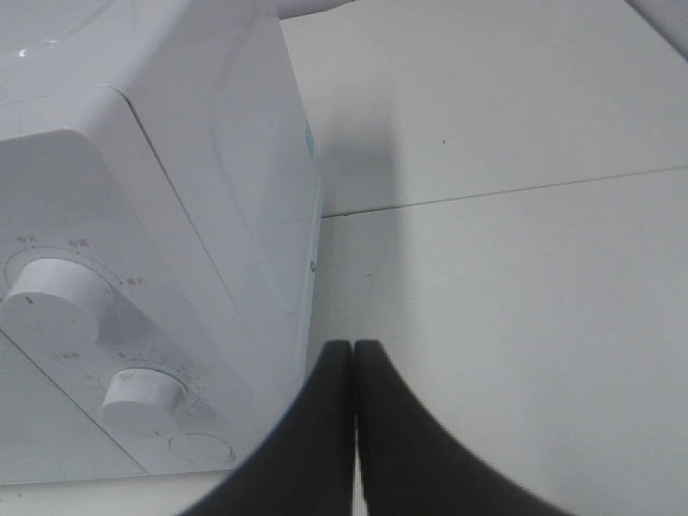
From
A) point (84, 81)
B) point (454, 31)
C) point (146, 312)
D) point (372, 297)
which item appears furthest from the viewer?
point (454, 31)

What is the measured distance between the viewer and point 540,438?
1.045ft

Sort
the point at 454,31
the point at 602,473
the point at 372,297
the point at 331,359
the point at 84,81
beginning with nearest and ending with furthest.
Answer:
the point at 331,359 → the point at 84,81 → the point at 602,473 → the point at 372,297 → the point at 454,31

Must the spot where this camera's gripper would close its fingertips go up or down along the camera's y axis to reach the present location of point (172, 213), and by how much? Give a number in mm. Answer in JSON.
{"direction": "up", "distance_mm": 41}

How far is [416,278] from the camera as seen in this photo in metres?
0.428

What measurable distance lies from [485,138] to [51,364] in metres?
0.453

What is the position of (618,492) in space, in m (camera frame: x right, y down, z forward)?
(0.146, 0.136, 0.290)

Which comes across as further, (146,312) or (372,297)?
(372,297)

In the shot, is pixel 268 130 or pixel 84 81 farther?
pixel 268 130

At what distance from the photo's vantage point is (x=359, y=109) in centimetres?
64.3

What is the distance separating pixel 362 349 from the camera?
119 mm

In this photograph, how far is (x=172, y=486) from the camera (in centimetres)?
32.7

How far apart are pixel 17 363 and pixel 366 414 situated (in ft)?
0.697

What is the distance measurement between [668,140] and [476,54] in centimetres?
27.5

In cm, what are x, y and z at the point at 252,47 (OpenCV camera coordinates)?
(-5.3, -10.9, 30.6)

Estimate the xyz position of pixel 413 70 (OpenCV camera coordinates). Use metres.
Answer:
(0.088, -0.218, 0.697)

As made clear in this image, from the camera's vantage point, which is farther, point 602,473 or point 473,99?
point 473,99

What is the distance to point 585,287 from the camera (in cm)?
40.1

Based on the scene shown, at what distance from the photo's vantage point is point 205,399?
0.891 feet

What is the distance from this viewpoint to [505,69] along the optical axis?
666mm

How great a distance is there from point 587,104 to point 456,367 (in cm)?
36.9

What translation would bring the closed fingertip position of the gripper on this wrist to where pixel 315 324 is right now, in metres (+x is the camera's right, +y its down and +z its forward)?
(-0.022, 0.033, 0.286)

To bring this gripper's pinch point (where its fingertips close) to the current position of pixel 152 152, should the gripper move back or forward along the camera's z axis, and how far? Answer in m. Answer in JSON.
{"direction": "forward", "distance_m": 0.073}

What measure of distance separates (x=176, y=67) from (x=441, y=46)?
0.594m

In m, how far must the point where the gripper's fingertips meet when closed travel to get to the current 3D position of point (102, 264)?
0.122

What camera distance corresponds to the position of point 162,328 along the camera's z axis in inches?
8.92

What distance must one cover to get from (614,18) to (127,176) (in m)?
0.754
